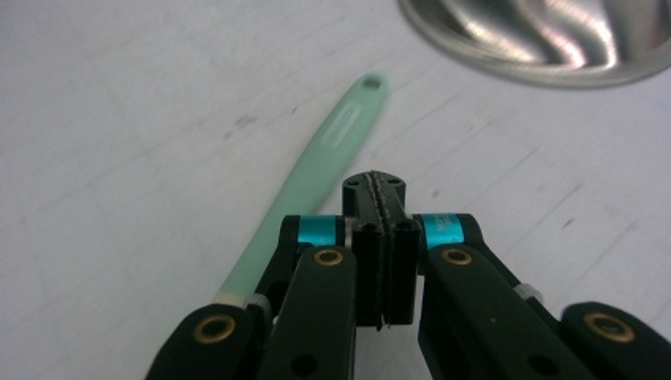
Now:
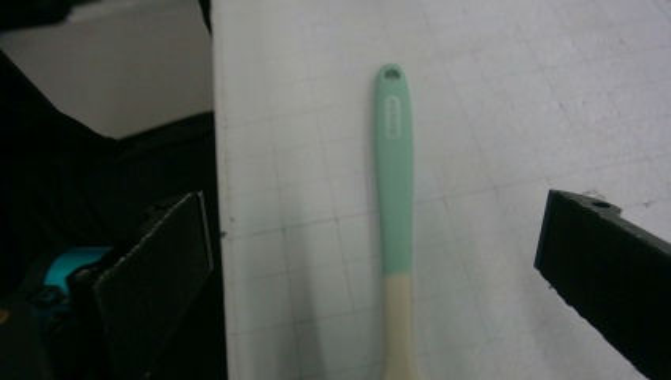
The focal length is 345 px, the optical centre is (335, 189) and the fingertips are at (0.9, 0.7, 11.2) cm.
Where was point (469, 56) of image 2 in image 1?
[119, 48]
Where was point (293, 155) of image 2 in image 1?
out of view
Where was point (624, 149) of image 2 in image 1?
[269, 75]
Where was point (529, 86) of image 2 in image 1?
[180, 54]
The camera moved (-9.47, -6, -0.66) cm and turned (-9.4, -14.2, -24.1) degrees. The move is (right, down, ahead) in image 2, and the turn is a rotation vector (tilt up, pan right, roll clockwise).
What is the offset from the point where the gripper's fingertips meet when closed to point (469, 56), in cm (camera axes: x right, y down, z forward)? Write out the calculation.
In image 1: (119, 48)
Lens distortion: small
With the camera's turn undone = (119, 48) rotated by (9.4, 14.2, 24.1) degrees = (291, -66)
Shift in x = 291 - 469 = -178 px
Pixels from centre = 291 - 335 = -44 px
Depth = (focal length · move right - pixels from centre · move ahead) / shift = (345 · (-9.47) - (-44) · (-0.66)) / (-178) = (-3267.15 - 29.04) / (-178) = -3296.19 / (-178) = 18.5 cm
Right of the camera = (x - centre x) · depth / focal length = (469 - 335) · 18.5 / 345 = 7.2 cm
Down from the camera = (y - centre y) · depth / focal length = (56 - 189) · 18.5 / 345 = -7.1 cm
Offset = (right, down, depth) - fingertips = (7.2, -7.1, 18.5) - (0.9, 0.7, 11.2) = (6.3, -7.8, 7.3) cm
If I closed now, would that point be between the fingertips? no
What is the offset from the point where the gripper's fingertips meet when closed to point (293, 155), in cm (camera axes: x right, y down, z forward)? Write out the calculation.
In image 1: out of view, so can't triangulate
Depth ≈ 16.5 cm
Right of the camera = (x - centre x) · depth / focal length = (293 - 335) · 16.5 / 345 = -2.0 cm
Down from the camera = (y - centre y) · depth / focal length = (155 - 189) · 16.5 / 345 = -1.6 cm
Offset = (right, down, depth) - fingertips = (-2.0, -1.6, 16.5) - (0.9, 0.7, 11.2) = (-2.9, -2.3, 5.3) cm
If I closed now, would that point be between the fingertips? no
